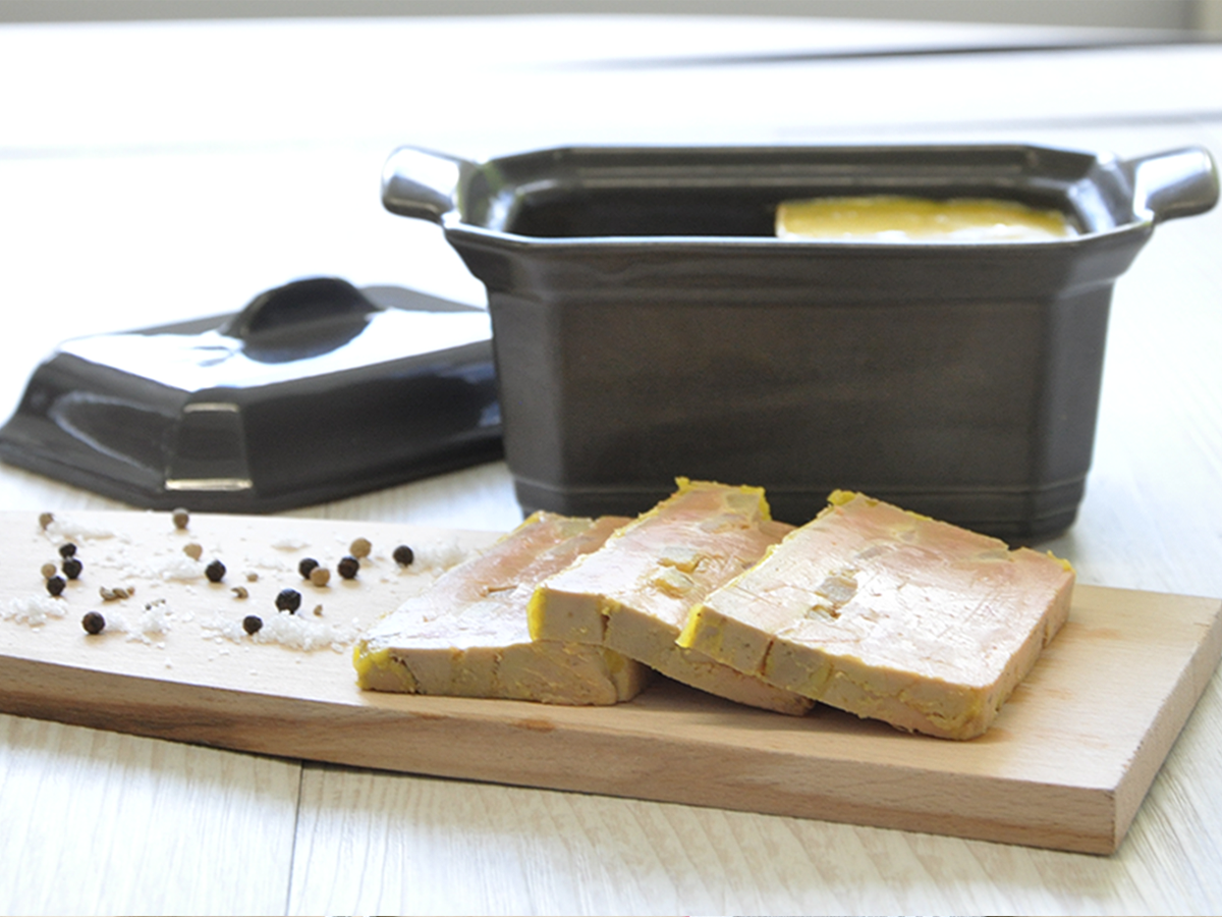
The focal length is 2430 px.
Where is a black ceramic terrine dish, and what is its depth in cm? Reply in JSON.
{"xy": [798, 323], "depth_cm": 52.8}
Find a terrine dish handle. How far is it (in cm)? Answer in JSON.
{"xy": [421, 183], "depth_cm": 56.0}
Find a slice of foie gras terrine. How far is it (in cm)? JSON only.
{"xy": [888, 615], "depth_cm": 46.9}
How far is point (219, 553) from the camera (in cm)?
54.8
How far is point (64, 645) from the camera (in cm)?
49.9
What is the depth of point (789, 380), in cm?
53.4
